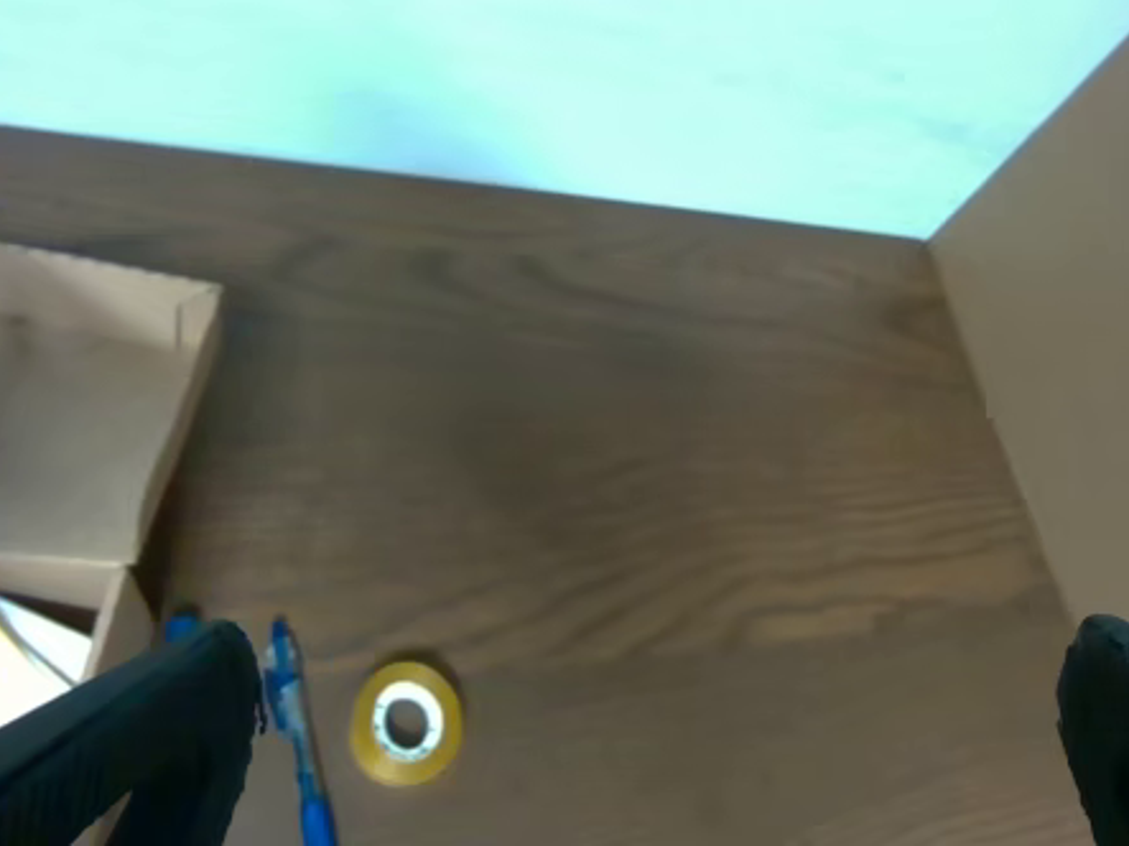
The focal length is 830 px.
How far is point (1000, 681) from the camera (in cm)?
56.9
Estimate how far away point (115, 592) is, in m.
0.341
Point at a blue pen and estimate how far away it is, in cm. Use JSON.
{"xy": [284, 676], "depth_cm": 41.2}
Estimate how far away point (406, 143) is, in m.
0.578
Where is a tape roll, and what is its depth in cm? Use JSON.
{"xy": [396, 760], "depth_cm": 40.2}
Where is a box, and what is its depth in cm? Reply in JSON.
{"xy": [29, 352], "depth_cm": 43.7}
